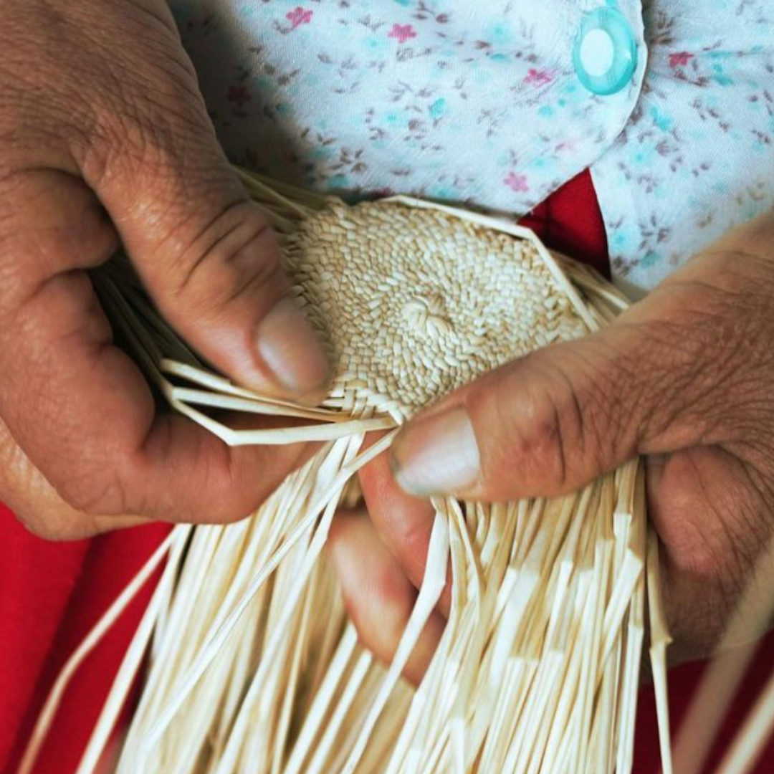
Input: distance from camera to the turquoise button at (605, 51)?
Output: About 32.4 centimetres.
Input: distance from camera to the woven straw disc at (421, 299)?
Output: About 32.2 centimetres.
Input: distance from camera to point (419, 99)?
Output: About 34.5 centimetres.
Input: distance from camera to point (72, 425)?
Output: About 29.8 centimetres.
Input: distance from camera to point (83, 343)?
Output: About 29.4 centimetres.
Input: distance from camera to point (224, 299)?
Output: About 29.7 centimetres.
